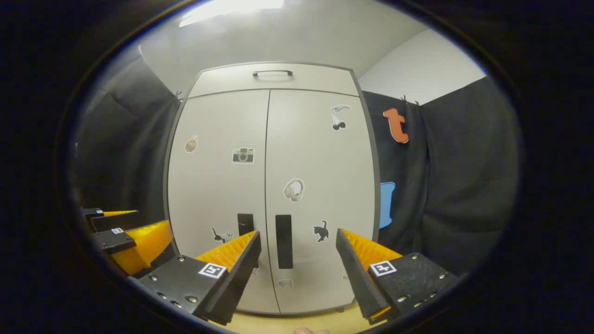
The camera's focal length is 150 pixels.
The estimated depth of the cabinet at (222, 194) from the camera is 288 mm.
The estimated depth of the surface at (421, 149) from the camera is 795 mm.
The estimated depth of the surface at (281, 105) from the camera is 341 mm.
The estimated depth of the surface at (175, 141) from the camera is 287 mm.
